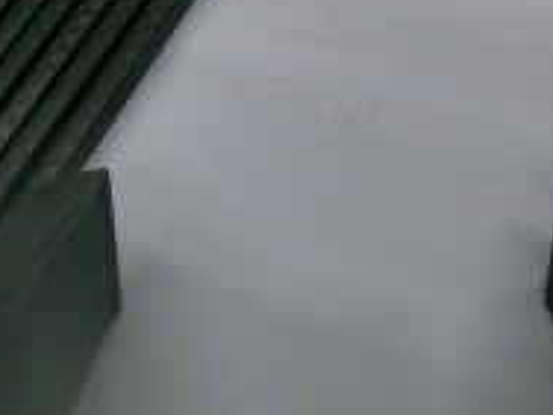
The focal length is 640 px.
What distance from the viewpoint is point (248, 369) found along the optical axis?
10.1 centimetres

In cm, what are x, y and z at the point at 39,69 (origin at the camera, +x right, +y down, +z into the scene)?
(-4.5, -2.6, 12.0)

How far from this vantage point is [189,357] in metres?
0.102

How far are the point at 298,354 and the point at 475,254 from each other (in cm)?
3.4

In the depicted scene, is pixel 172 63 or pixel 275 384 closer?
pixel 275 384

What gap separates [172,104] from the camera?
0.399 ft

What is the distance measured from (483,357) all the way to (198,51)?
0.253 feet

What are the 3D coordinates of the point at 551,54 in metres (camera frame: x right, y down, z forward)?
(0.055, -0.031, 0.126)

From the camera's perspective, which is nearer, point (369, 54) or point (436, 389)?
point (436, 389)

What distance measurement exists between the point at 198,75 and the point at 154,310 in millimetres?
47

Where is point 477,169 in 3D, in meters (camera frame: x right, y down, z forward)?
(0.036, -0.007, 0.115)

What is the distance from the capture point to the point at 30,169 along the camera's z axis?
0.113m

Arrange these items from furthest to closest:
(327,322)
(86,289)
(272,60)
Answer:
(272,60), (327,322), (86,289)

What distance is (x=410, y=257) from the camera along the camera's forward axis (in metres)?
0.108

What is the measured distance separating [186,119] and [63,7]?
3.5cm

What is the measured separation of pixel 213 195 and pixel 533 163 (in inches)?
2.29

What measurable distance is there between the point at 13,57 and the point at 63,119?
0.059 ft

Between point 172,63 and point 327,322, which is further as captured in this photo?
point 172,63

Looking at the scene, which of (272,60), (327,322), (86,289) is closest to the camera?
(86,289)

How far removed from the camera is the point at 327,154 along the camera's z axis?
0.383 ft

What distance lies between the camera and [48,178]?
112 millimetres

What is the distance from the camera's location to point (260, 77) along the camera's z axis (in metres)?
0.124

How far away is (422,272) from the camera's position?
0.107 metres
